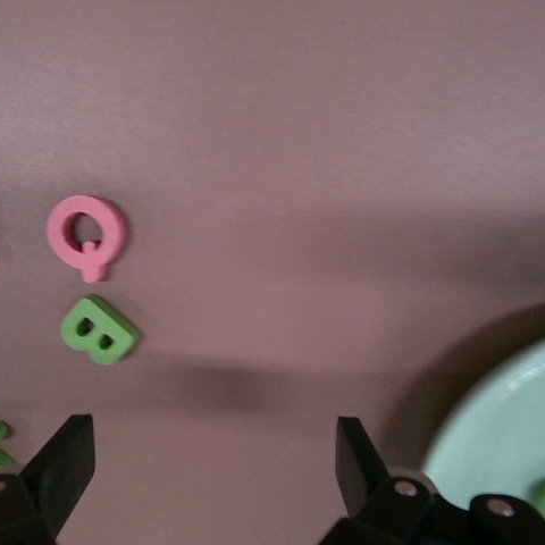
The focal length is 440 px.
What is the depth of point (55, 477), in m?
0.122
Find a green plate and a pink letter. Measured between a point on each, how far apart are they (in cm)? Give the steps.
Green plate: pixel (527, 426), depth ≈ 20.6 cm
Pink letter: pixel (93, 256), depth ≈ 19.6 cm
Offset in the image plane ≈ 21.7 cm
Depth offset = 20.6 − 19.6 = 1.0 cm
Distance = √(offset in the image plane² + depth offset²) = √(21.7² + 1.0²) = 21.7 cm
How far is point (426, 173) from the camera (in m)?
0.190
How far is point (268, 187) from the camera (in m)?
0.194
